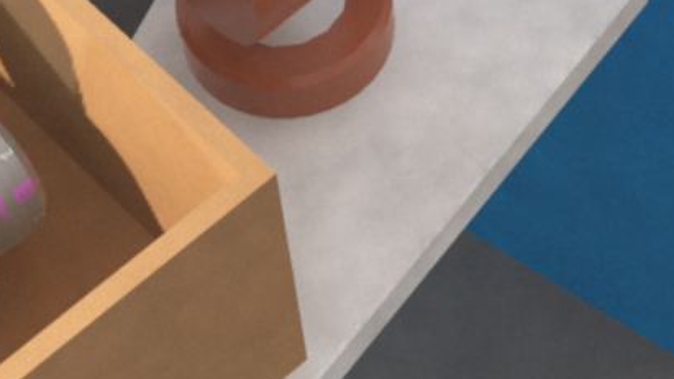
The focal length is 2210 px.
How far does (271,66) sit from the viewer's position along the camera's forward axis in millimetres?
1108

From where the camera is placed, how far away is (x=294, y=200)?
1107 millimetres

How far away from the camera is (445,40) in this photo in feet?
3.781

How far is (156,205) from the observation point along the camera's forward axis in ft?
3.456

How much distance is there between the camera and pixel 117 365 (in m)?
0.923
